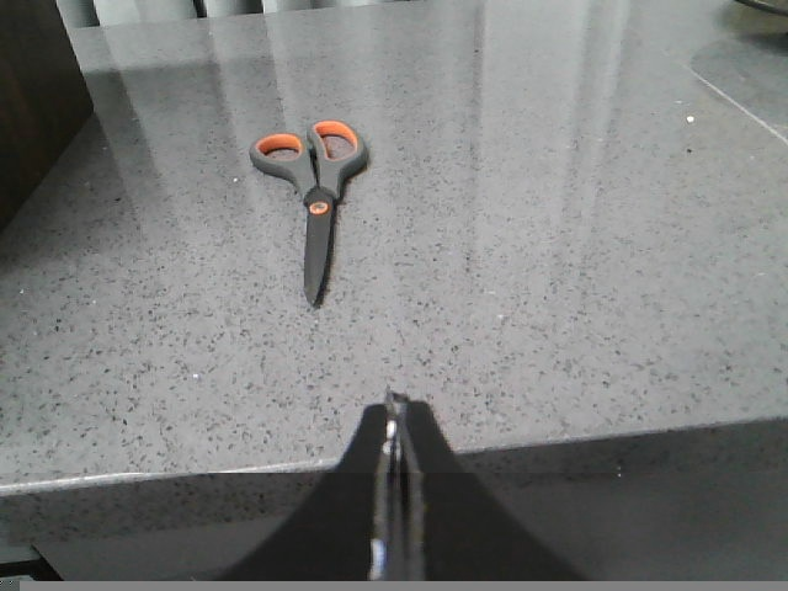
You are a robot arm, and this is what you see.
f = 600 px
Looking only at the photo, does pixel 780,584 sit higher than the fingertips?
no
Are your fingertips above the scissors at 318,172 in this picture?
no
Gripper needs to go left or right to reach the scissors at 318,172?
left
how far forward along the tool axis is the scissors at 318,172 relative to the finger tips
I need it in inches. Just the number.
11.9
